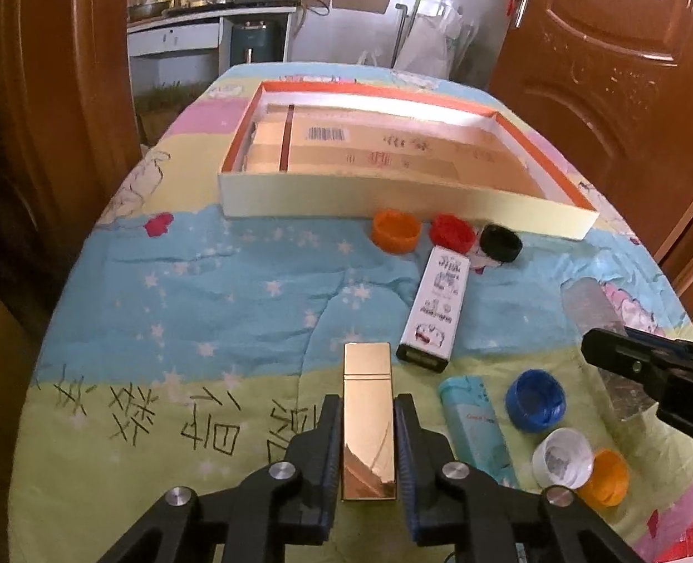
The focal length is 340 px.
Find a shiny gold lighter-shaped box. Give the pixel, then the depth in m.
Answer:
[367,417], 0.102 m

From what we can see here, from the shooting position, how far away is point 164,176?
23.9 cm

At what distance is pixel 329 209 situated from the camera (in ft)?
0.719

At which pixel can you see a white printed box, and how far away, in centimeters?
(435, 312), 16.7 centimeters

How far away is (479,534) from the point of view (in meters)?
0.047

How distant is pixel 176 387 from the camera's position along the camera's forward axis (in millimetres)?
132

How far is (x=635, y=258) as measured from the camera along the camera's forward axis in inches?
10.46

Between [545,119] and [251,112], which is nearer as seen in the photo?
[251,112]

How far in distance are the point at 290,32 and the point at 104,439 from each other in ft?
5.840

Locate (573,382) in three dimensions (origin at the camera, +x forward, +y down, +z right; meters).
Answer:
(0.157, 0.055, 0.129)

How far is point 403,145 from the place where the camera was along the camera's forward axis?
0.306 metres

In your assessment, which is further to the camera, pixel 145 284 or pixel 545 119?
pixel 545 119

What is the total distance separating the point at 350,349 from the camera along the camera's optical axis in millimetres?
124

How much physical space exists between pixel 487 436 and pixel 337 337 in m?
0.083

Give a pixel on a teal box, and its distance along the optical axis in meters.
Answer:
(477, 429), 0.126 meters

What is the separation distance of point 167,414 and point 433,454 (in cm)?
11.0

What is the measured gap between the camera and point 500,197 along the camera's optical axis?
0.221m

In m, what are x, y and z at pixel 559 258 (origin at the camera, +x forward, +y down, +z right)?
(0.227, -0.022, 0.163)

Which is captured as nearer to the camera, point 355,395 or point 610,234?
point 355,395

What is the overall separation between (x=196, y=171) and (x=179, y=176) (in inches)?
0.59
